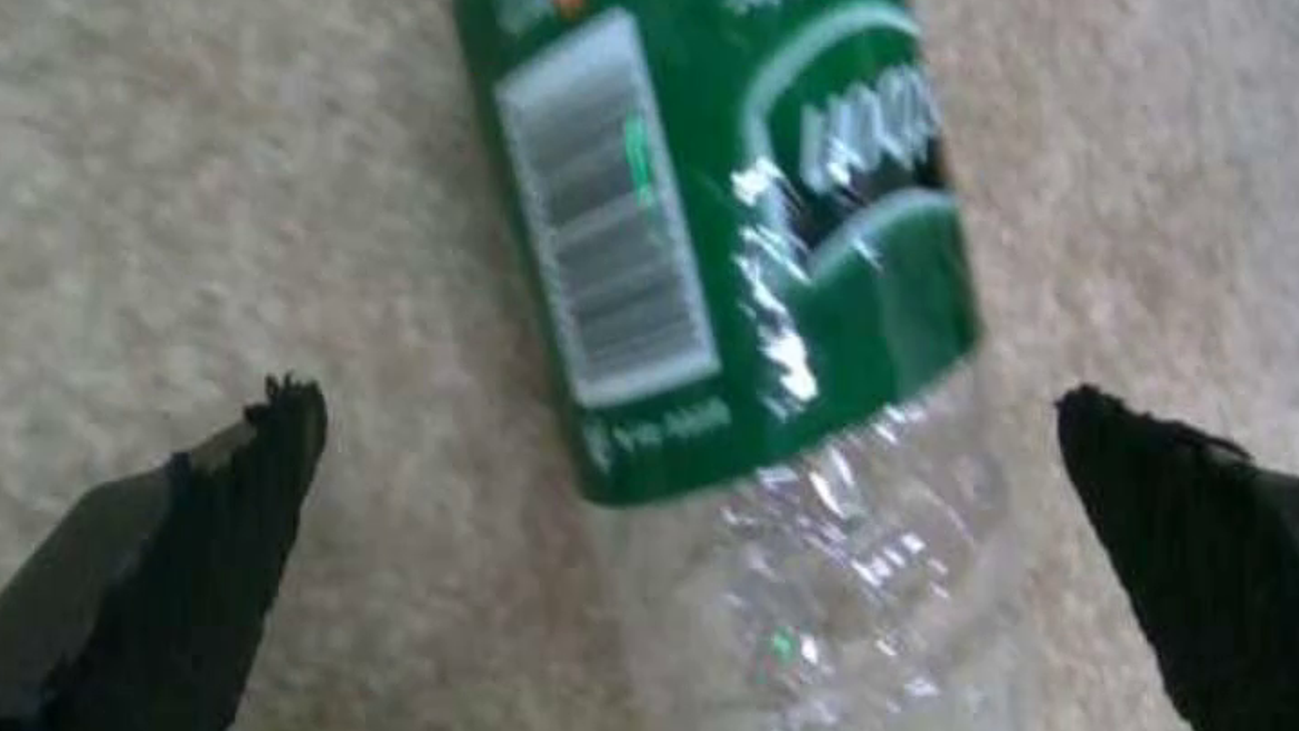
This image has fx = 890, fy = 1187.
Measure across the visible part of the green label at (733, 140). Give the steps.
True size ≈ 5.2 cm
Edges: (510, 199), (928, 90)
Apparent size = √((928 − 510)² + (199 − 90)²) = 432 px
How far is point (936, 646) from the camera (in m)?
0.11
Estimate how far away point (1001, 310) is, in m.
0.20
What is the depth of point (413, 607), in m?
0.13
